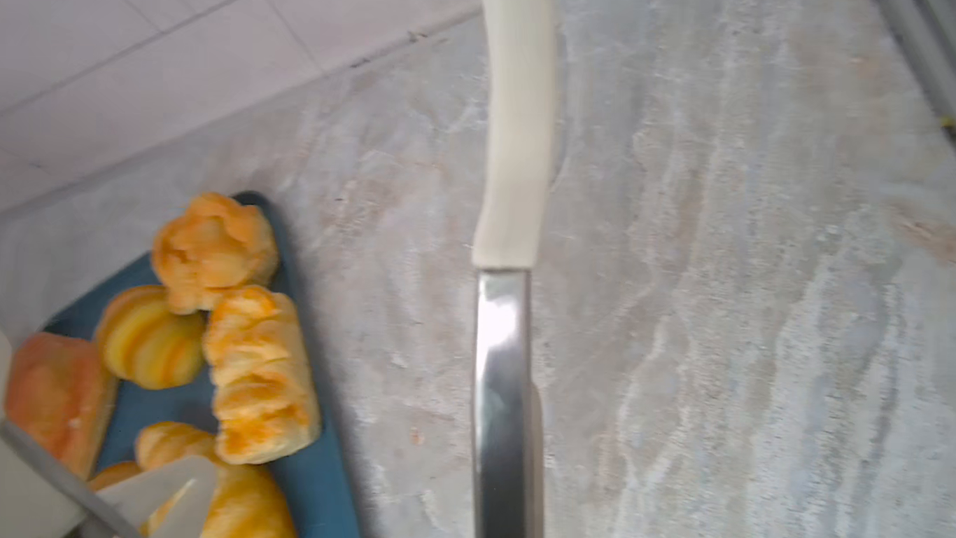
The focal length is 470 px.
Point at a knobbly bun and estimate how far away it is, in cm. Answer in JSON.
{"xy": [214, 249], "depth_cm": 33.7}
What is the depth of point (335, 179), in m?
0.391
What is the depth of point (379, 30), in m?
0.424
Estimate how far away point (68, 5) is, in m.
0.367
